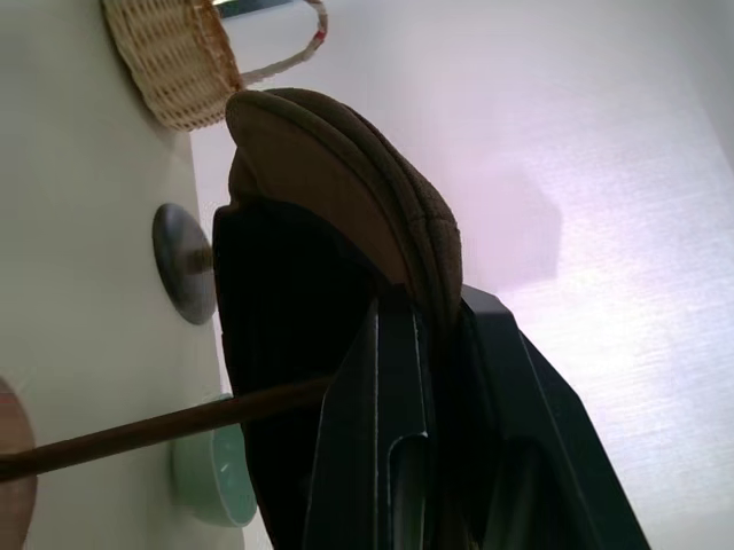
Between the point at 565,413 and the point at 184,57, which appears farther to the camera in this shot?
the point at 184,57

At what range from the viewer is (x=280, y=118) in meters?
0.10

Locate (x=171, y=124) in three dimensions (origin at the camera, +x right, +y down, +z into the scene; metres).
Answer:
(-0.251, -0.199, 0.588)

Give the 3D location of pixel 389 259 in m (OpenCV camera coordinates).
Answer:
(0.005, -0.003, 0.082)

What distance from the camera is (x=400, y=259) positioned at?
78mm

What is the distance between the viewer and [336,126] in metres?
0.09

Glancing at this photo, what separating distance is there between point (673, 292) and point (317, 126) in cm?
79.8

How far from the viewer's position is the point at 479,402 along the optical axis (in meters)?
0.06

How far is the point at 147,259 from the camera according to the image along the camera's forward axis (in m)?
0.45

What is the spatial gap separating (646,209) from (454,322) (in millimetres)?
811

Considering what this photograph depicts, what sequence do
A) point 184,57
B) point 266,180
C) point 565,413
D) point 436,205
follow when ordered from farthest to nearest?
point 184,57, point 266,180, point 436,205, point 565,413

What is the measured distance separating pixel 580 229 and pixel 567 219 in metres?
0.03

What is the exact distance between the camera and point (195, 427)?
126mm

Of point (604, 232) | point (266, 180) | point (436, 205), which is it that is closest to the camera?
point (436, 205)

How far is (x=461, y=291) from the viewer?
7.8 centimetres

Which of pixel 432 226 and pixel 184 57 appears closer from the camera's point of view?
pixel 432 226

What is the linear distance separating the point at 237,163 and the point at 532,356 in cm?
11.9

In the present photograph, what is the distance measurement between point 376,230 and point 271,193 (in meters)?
0.06

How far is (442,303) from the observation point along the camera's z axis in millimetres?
75

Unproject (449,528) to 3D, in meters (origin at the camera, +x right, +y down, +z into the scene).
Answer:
(0.013, 0.039, 0.069)

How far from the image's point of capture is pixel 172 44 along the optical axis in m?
0.52
